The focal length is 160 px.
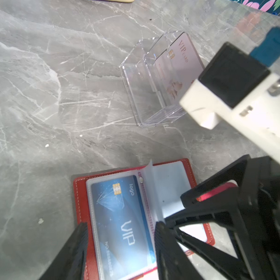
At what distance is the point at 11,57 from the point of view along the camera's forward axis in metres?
0.19

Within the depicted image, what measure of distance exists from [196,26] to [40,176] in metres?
0.43

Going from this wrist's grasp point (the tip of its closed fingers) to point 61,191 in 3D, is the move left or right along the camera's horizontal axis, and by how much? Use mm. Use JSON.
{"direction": "left", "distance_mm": 74}

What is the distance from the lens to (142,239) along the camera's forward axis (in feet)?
0.58

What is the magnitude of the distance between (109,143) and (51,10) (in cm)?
22.7

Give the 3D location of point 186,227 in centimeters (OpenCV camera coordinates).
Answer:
(5.6, 10.1, 19.9)

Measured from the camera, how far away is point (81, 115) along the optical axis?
19.8cm

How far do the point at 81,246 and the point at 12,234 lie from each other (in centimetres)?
11.1

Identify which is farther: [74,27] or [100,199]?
[74,27]

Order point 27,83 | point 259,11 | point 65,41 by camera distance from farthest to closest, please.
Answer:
point 259,11, point 65,41, point 27,83

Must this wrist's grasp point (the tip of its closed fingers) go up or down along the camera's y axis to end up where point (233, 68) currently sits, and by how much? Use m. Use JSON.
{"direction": "up", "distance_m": 0.091}

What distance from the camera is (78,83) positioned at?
212mm

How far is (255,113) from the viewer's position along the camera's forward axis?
0.319ft

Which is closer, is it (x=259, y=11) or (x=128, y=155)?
(x=128, y=155)

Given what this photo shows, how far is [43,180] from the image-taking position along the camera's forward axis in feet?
0.52

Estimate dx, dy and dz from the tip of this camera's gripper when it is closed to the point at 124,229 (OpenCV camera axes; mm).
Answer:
(-7, 41, 79)

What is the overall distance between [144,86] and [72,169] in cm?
16.0

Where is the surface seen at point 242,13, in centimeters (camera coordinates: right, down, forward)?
(30.2, -35.5, 50.7)

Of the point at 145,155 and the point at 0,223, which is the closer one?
the point at 0,223

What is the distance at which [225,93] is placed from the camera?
10.3 centimetres

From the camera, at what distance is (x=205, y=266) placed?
197mm

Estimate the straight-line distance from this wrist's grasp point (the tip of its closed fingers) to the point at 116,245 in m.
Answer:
0.09

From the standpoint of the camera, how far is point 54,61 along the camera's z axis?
0.690 feet

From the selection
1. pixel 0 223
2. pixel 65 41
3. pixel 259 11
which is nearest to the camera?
pixel 0 223

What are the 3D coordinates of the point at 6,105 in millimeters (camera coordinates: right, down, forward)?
(-156, -38, 167)

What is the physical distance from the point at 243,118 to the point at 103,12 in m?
0.30

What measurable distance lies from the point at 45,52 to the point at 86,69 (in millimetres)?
59
